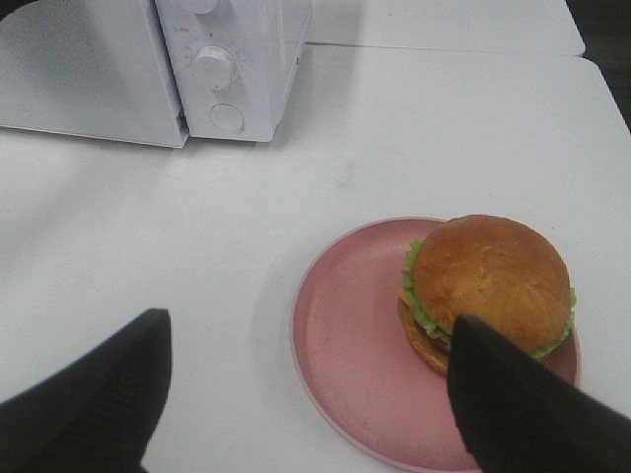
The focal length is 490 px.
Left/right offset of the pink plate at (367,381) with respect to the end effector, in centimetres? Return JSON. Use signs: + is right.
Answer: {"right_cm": 4.2}
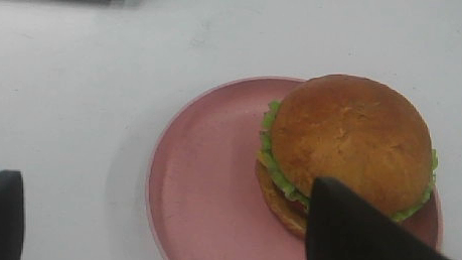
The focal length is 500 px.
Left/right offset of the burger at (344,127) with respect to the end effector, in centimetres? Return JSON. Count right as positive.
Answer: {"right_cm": 11.0}
